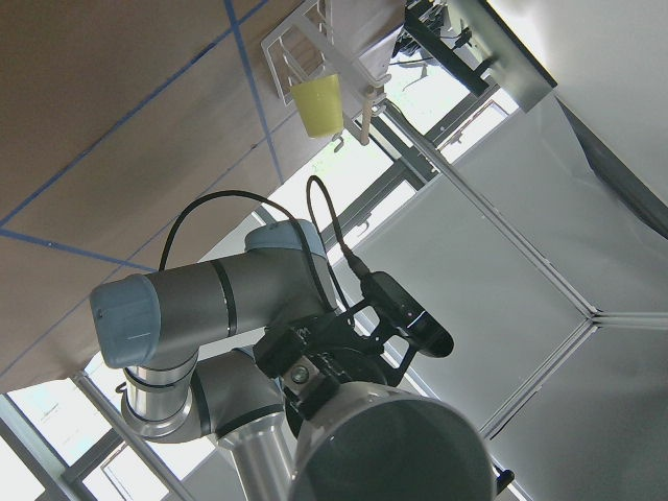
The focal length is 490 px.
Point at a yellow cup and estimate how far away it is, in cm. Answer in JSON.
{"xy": [316, 96], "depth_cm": 71.5}
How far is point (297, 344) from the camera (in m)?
0.362
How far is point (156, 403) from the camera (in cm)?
57.4
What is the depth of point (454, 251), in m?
2.695
